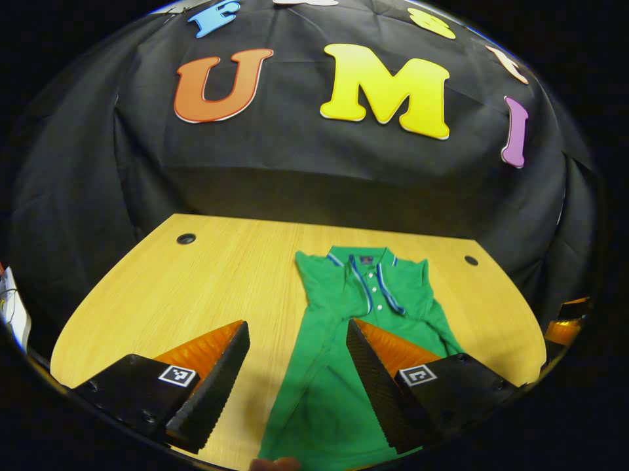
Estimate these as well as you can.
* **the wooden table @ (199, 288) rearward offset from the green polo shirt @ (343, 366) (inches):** 4.0
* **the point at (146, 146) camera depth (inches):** 16.1
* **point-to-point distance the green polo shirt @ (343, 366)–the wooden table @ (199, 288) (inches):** 11.3
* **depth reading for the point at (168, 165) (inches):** 17.8
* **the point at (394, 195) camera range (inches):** 21.2
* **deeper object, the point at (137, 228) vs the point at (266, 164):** point at (137, 228)
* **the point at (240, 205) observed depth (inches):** 21.3
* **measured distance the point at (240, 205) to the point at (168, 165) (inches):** 10.2
